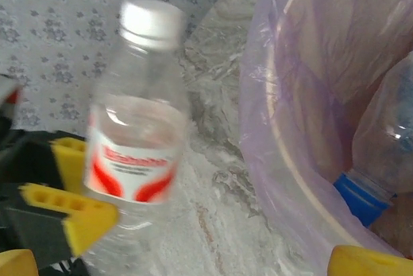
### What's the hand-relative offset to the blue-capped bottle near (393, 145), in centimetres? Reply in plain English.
It needs 11.4 cm right, 0.2 cm up and 7.9 cm forward.

